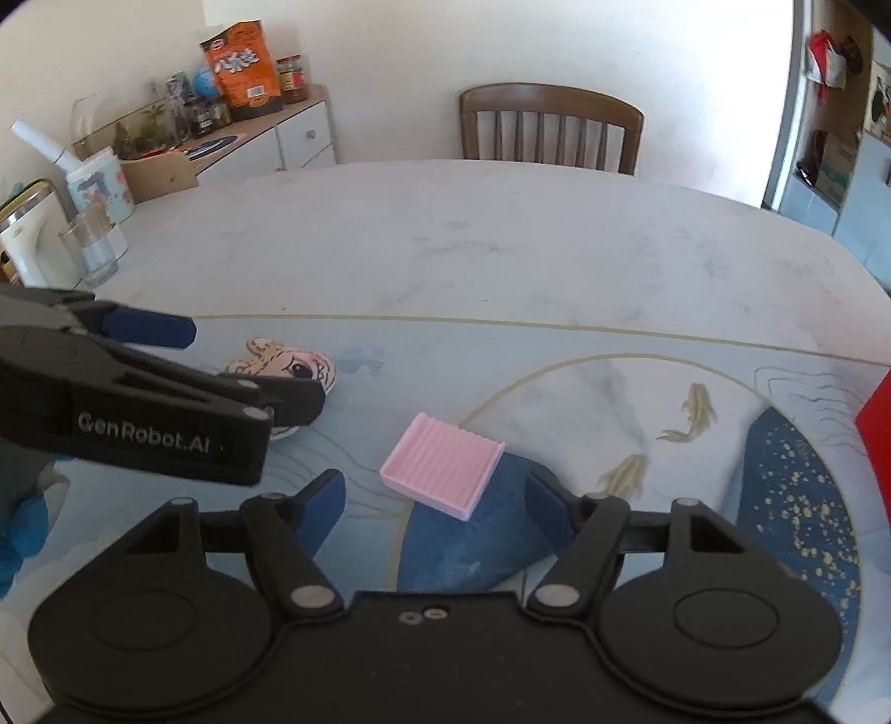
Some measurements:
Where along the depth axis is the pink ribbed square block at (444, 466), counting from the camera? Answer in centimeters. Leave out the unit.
17.5
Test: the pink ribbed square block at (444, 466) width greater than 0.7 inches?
yes
